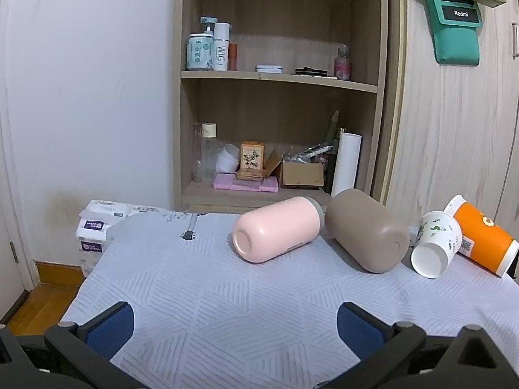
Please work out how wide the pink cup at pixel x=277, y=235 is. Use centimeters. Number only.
6.0
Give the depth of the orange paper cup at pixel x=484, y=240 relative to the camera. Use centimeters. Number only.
35.6
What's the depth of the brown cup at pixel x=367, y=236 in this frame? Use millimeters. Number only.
339
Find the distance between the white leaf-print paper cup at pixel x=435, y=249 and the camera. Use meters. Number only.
0.335
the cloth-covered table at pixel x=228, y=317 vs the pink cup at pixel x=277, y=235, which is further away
pink cup
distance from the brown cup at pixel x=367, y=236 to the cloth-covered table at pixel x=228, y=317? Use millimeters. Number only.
181
